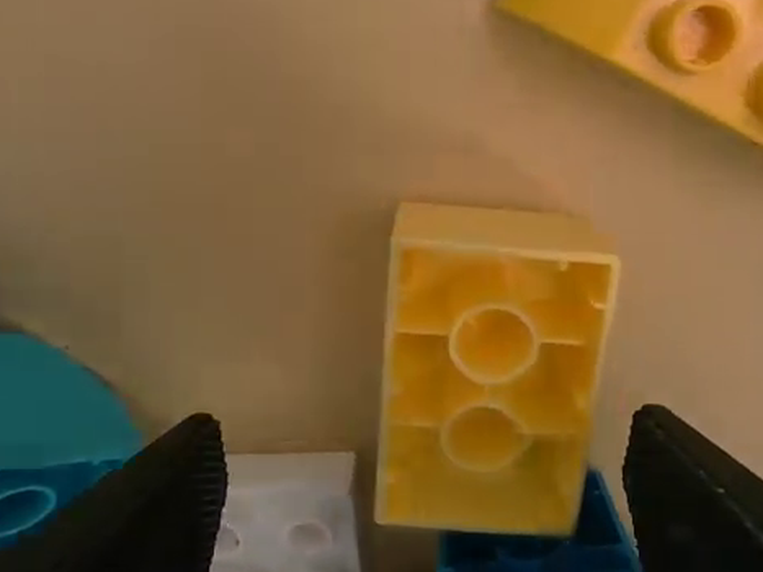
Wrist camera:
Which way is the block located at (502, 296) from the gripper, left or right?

right

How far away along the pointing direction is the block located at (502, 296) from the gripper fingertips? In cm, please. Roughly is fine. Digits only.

1

